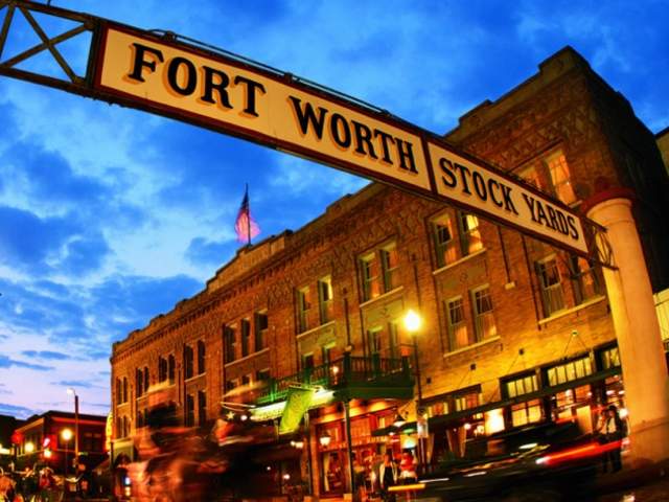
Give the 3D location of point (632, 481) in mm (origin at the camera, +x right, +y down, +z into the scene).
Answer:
(4843, 3740, 10867)

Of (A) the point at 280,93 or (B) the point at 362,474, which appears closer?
(A) the point at 280,93

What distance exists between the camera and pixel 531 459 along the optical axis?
391 inches

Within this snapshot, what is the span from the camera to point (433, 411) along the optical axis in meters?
24.5

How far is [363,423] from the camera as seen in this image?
2708 cm

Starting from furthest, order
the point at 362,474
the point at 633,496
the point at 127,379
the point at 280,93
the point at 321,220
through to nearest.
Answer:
the point at 127,379 > the point at 321,220 > the point at 362,474 > the point at 633,496 > the point at 280,93

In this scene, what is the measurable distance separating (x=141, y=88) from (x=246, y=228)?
30.9m

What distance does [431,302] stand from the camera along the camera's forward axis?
25.0m

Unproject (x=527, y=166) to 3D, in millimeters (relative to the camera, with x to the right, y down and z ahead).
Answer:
(6529, -2849, 22672)

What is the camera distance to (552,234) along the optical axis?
10.3 meters

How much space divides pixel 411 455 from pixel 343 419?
18.2ft

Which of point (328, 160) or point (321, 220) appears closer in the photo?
point (328, 160)

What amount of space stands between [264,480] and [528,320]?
54.2ft

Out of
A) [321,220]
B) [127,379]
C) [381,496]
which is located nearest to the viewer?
[381,496]

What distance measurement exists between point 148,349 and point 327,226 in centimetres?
2065

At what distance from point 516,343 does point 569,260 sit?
317cm

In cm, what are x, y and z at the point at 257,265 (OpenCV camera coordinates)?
(-399, 73, 3481)

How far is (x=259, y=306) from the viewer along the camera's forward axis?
3447 cm

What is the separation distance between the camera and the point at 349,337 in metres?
28.4

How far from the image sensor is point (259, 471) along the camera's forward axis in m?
6.65

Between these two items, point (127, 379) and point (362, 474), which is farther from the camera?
point (127, 379)

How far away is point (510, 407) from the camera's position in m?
21.4

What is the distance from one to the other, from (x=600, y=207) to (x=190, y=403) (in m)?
31.6
